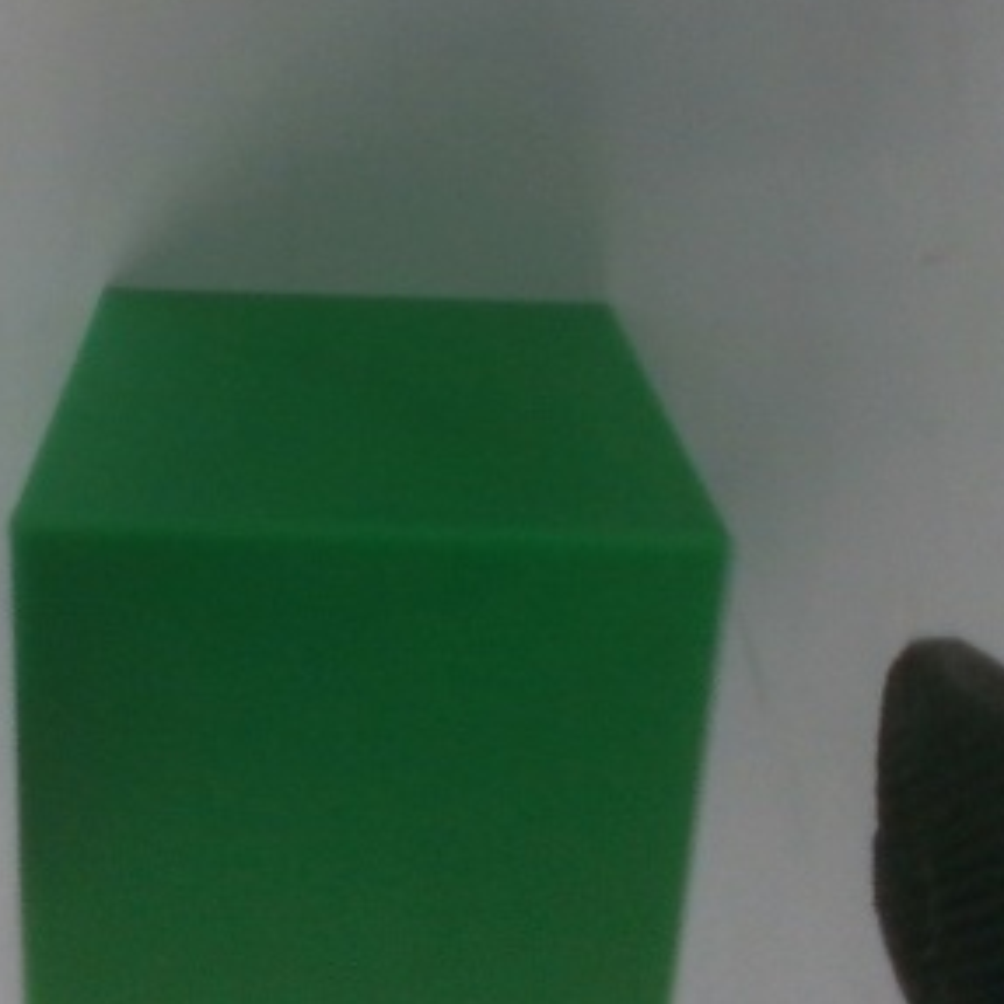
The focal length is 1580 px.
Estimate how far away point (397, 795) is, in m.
0.116
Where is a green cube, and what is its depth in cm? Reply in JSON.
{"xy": [365, 645], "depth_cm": 11.2}
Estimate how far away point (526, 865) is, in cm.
11.9
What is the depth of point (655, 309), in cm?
15.6
